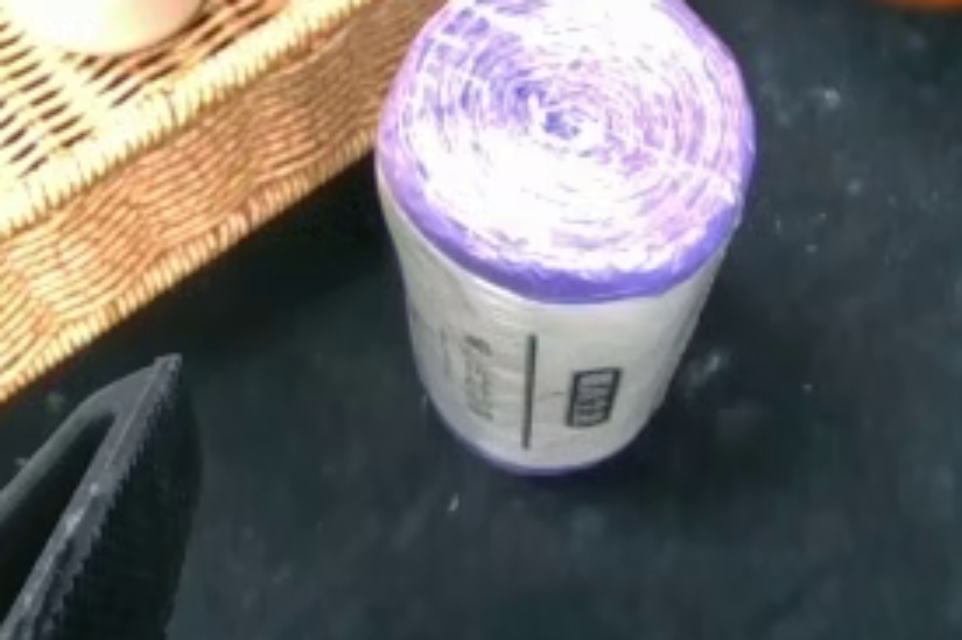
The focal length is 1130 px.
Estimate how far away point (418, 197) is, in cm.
18.0
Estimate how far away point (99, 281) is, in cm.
27.5
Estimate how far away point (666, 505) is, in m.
0.287
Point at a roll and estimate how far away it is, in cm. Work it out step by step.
Pixel: (564, 145)
Edges: (378, 139), (711, 277)
Size in pixels = sqrt((711 - 378)**2 + (277 - 139)**2) = 360 px
Physical size ~ 6.0 cm
Distance = focal length * physical size / size in pixels = 1130 * 6.0 / 360 = 18.8 cm
